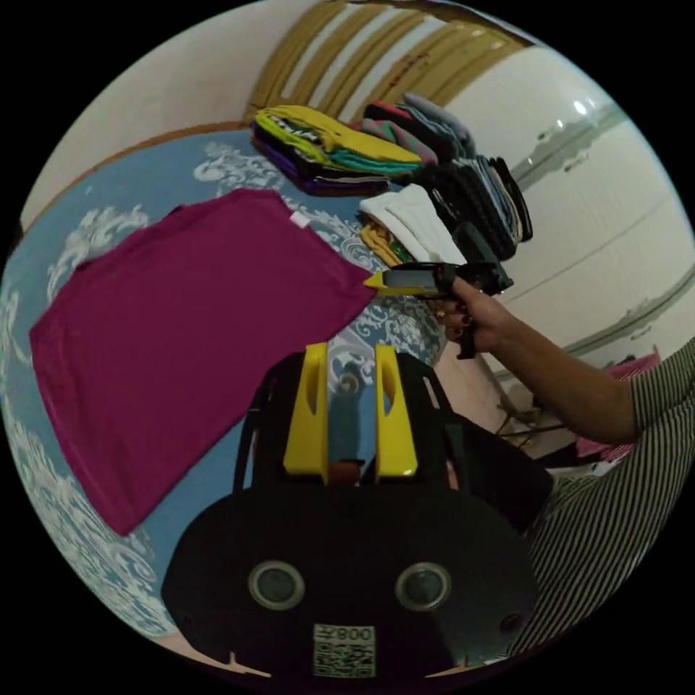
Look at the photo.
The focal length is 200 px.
> How far into the scene is pixel (267, 191), counting from the camera?
a. 1012 millimetres
b. 472 millimetres
b
